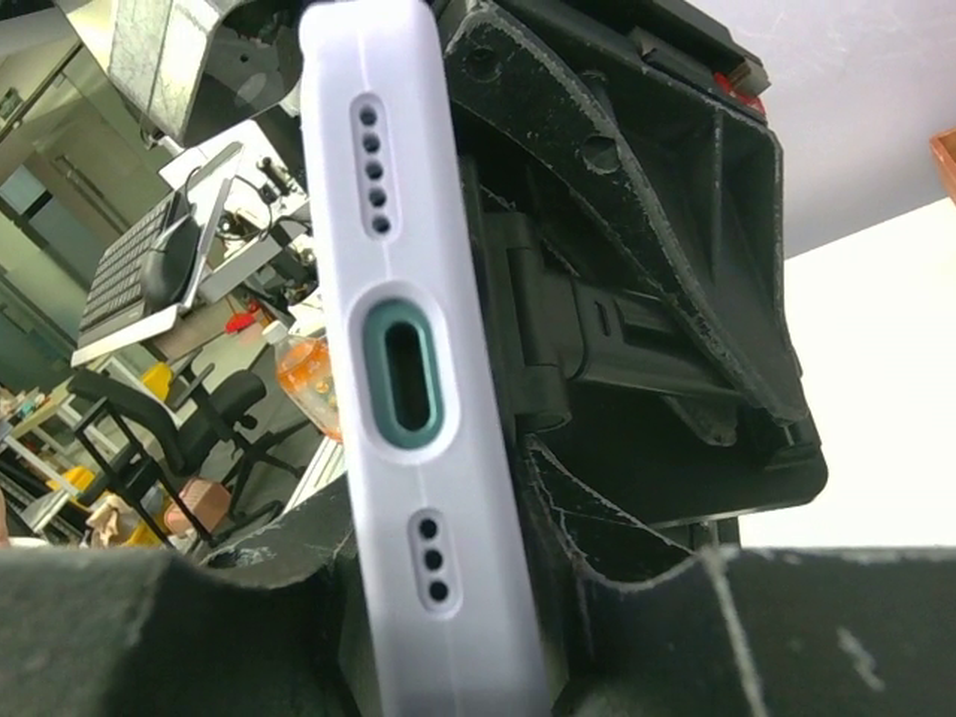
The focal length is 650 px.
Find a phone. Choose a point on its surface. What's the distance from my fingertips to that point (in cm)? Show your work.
Where the fingertips would meet: pixel (455, 433), depth ≈ 15.0 cm
Phone: pixel (450, 605), depth ≈ 6.7 cm
Ahead = object depth - fingertip depth = 6.7 - 15.0 = -8.3 cm
Right of the fingertips ≈ 0.0 cm
Down from the fingertips ≈ 0.9 cm
Straight-line distance = √(ahead² + right² + down²) = √((-8.3)² + 0.0² + 0.9²) = 8.3 cm
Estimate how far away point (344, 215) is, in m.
0.073
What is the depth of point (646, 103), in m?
0.159
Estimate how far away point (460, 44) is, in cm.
13.0
